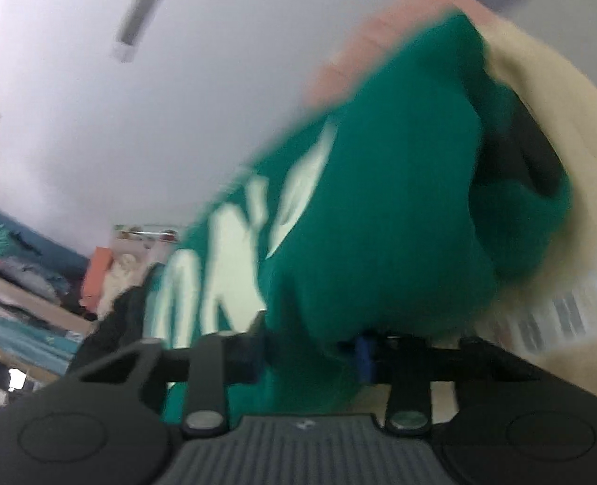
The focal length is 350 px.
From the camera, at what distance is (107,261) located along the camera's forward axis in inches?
80.98

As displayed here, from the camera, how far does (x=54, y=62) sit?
127.8cm

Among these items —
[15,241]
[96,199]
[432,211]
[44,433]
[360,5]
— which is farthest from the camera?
[96,199]

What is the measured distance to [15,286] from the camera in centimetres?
136.5

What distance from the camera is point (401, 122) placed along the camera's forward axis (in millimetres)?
95

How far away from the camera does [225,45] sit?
1.312 metres

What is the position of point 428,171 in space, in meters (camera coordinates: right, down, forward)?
(0.036, -0.020, 0.093)

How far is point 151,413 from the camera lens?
0.188ft

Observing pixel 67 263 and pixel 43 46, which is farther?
pixel 67 263

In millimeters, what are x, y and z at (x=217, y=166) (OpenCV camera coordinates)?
(-431, -407, 1809)

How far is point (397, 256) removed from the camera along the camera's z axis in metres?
0.096

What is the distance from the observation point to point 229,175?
6.106 ft

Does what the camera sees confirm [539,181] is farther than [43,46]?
No

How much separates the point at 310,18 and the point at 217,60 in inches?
17.37

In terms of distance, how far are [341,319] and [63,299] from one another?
2.100 metres

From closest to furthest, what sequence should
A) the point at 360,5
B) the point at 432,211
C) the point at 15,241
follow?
the point at 432,211
the point at 360,5
the point at 15,241

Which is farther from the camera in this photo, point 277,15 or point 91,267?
point 91,267

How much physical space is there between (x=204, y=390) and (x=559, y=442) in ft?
0.237

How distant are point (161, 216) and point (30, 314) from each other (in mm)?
1017

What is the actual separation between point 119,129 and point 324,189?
1.886 m

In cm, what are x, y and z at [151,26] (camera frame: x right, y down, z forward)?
(-64.9, -94.1, 122.2)

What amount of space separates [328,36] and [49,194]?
6.504 feet

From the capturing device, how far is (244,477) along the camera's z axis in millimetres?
45
